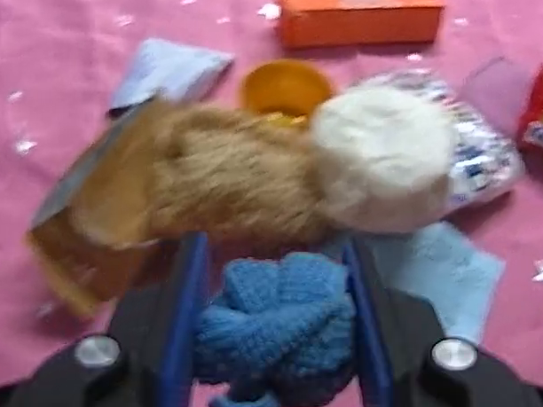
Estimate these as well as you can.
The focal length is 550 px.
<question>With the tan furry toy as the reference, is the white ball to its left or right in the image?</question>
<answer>Right.</answer>
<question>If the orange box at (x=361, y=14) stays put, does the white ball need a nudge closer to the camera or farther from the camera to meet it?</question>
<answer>Farther.</answer>
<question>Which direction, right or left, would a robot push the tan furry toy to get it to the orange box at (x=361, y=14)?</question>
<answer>Right.</answer>
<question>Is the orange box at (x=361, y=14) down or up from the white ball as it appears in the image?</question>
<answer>Up.</answer>
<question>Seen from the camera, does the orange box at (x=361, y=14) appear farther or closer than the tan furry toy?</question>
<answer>Farther.</answer>
